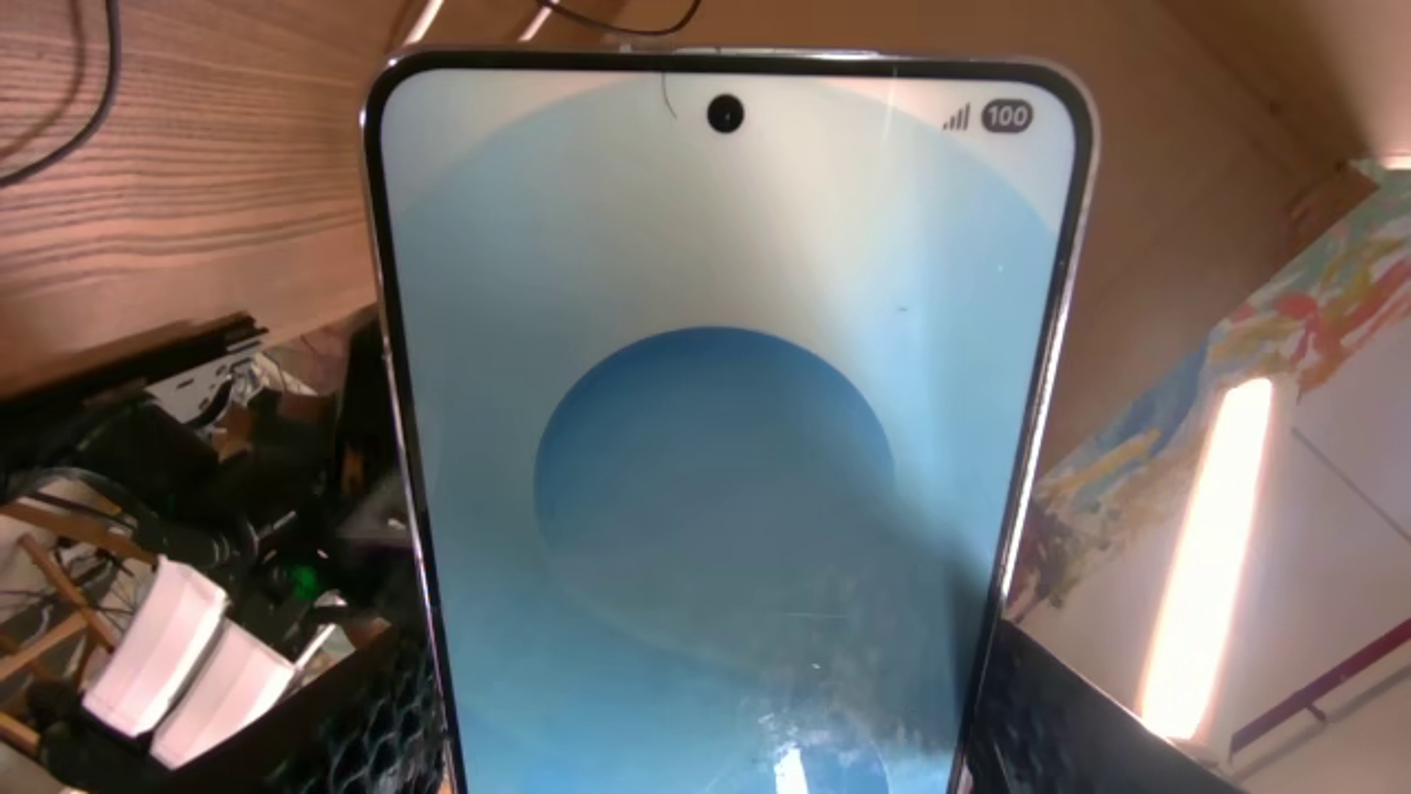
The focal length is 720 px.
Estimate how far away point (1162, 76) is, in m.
0.754
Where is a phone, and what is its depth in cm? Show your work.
Pixel: (728, 250)
Endpoints: (400, 422), (1039, 422)
Size in pixels = 1039 − 400 = 639 px
Real size ≈ 7.1 cm
Depth = focal length × real size ÷ size in pixels = 720 × 7.1 ÷ 639 = 8.0 cm
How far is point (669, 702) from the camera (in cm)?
9.3
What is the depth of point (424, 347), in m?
0.077
